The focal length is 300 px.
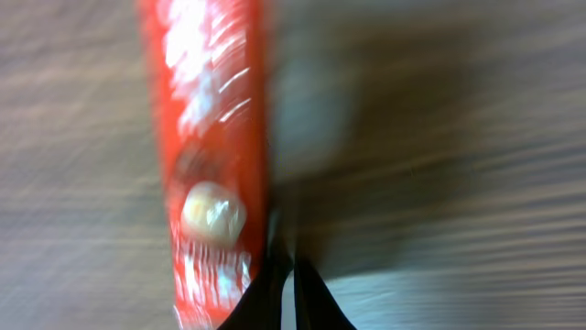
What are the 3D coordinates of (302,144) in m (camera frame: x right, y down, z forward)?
(0.003, -0.005, 0.080)

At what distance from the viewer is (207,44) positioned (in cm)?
7.1

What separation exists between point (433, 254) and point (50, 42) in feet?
0.408

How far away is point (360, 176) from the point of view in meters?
0.081

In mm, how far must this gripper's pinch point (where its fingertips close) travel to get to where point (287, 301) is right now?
13

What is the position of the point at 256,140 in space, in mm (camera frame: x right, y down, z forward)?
(-9, -6, 79)

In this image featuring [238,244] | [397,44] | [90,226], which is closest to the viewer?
[397,44]

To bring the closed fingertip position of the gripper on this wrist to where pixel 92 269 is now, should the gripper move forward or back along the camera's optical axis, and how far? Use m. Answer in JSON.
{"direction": "forward", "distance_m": 0.022}

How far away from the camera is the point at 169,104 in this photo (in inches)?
3.06

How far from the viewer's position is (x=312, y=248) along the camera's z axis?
0.092 meters

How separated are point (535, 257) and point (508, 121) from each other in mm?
40

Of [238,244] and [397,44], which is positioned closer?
[397,44]

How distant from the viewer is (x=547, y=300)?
0.083 m

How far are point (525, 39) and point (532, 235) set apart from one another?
0.049m

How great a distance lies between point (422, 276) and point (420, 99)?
0.053m

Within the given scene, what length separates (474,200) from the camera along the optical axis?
0.252 ft

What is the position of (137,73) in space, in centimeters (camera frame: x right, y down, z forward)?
(-4.2, -2.5, 8.1)

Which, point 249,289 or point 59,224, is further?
point 59,224

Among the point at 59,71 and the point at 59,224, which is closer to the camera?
the point at 59,71

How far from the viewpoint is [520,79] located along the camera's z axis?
6.5 cm

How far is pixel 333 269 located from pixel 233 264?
32mm

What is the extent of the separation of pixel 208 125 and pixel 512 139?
7.4 centimetres

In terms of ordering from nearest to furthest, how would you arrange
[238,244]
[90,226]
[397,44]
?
1. [397,44]
2. [238,244]
3. [90,226]

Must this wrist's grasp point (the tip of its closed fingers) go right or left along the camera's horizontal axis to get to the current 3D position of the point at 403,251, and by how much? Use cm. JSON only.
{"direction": "right", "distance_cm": 3.3}

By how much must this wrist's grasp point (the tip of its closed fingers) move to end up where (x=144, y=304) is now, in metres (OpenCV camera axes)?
(-0.059, 0.022, 0.024)

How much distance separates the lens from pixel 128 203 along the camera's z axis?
3.93 inches

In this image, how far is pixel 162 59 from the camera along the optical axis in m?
0.074
